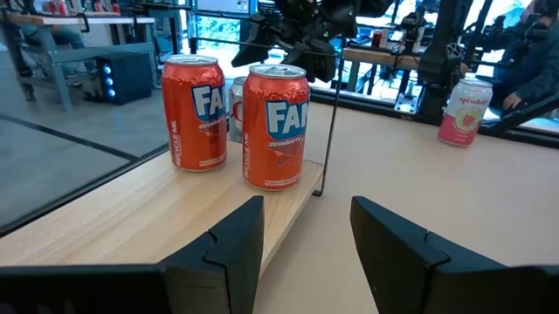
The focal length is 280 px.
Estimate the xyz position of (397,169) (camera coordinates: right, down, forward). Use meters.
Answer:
(0.198, 0.016, 0.484)

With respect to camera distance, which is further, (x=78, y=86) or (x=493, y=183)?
(x=78, y=86)

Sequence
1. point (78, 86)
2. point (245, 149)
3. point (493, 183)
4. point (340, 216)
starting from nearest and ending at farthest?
point (245, 149), point (340, 216), point (493, 183), point (78, 86)

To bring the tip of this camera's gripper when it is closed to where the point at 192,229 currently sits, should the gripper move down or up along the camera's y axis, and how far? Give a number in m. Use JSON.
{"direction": "down", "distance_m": 0.041}

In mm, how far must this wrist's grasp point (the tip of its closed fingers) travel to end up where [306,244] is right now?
216

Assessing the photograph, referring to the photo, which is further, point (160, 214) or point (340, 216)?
point (340, 216)

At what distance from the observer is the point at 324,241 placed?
0.319m

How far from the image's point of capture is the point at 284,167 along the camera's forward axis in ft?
0.978

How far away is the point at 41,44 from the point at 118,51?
2.146ft

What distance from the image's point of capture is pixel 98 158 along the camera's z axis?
1992mm

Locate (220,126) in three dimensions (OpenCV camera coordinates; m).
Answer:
(-0.071, -0.039, 0.323)

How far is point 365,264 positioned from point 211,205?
0.206m

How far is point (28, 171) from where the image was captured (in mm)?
1783

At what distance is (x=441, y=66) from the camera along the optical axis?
1.982 feet

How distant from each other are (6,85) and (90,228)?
4327mm

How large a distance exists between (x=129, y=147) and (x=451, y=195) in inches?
88.79

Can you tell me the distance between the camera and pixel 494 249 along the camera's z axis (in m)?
0.327

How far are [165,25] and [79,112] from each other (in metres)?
1.666

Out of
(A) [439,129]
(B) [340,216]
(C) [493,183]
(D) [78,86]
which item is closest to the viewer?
(B) [340,216]

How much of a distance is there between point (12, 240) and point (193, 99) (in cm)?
18.9

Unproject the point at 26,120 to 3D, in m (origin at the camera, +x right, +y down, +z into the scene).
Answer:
(-2.257, -0.351, 2.466)

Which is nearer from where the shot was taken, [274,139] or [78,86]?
[274,139]

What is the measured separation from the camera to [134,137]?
7.627 feet

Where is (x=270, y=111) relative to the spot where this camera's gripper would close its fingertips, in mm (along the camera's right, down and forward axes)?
(-21, -65, 152)

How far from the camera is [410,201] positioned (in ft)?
1.323

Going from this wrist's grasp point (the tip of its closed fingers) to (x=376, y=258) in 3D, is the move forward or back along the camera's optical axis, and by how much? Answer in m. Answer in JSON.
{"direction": "back", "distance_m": 0.025}

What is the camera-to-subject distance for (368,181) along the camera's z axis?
44.3cm
